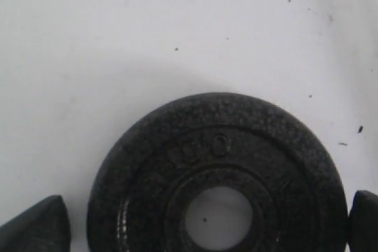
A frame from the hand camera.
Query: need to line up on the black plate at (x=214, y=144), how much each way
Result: Right 0.1 cm, up 2.9 cm
